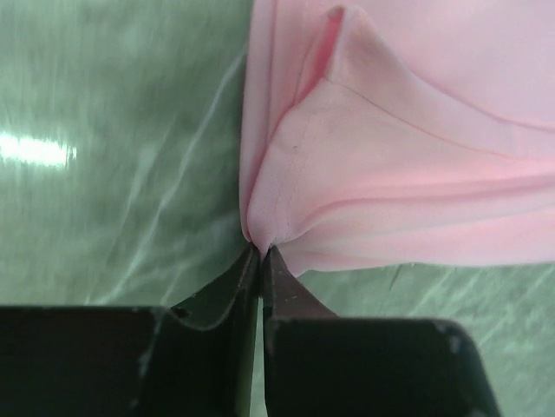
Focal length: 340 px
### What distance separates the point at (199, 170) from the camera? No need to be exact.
Depth: 5 in.

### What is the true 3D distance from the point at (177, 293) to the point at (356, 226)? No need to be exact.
approx 4 in

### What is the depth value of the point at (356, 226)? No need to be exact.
Around 6 in.

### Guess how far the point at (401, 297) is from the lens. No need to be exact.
Estimated at 8 in.

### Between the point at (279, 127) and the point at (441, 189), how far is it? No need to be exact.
Looks like 4 in.

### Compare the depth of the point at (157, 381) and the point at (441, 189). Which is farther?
My answer is the point at (441, 189).

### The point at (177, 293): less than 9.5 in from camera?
yep

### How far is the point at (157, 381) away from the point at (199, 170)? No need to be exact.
4 in

